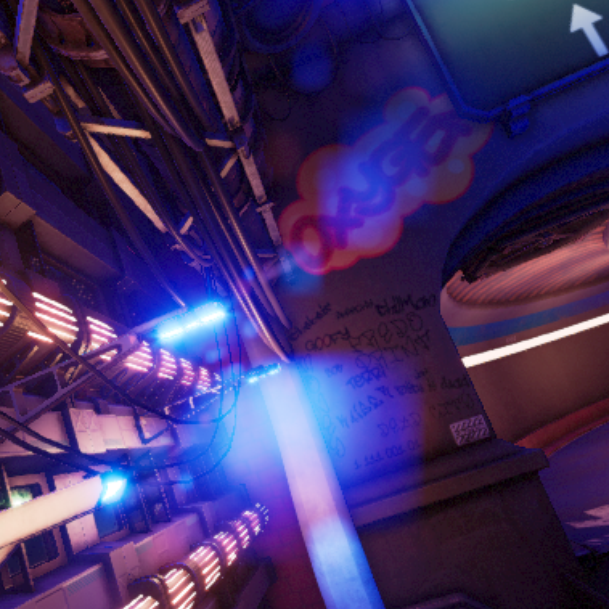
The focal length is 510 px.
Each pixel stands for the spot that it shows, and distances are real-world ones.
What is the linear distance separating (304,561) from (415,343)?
7877mm

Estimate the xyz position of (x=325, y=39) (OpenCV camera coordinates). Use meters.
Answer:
(0.48, -8.40, 17.94)

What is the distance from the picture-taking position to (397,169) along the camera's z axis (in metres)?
17.0

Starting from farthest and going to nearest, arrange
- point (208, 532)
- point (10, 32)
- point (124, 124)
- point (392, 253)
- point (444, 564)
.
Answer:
point (392, 253) > point (444, 564) > point (208, 532) > point (124, 124) > point (10, 32)

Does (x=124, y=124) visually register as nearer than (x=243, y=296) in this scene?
Yes

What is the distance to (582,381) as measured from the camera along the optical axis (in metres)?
50.6

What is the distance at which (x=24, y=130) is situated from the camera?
1135 centimetres

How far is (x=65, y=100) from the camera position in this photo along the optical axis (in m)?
5.86

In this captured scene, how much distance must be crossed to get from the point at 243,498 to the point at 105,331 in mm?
9622

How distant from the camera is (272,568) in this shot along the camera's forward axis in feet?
52.2

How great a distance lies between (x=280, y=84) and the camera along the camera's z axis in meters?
17.4

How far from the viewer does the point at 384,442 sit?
14984 millimetres

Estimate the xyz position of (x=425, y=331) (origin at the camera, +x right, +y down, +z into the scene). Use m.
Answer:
(3.37, 0.88, 15.69)

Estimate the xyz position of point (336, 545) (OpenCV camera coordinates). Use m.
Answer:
(0.67, 5.27, 10.94)

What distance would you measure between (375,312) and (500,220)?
6101 mm

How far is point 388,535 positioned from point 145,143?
11633 mm

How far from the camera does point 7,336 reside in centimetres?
629

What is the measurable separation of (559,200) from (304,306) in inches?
438

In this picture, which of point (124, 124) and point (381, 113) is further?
point (381, 113)

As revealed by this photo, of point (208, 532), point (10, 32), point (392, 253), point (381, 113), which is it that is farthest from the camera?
point (381, 113)

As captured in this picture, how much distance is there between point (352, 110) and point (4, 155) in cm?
1155

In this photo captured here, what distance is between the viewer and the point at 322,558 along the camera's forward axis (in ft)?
35.6

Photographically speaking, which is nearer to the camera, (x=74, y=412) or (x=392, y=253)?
(x=74, y=412)
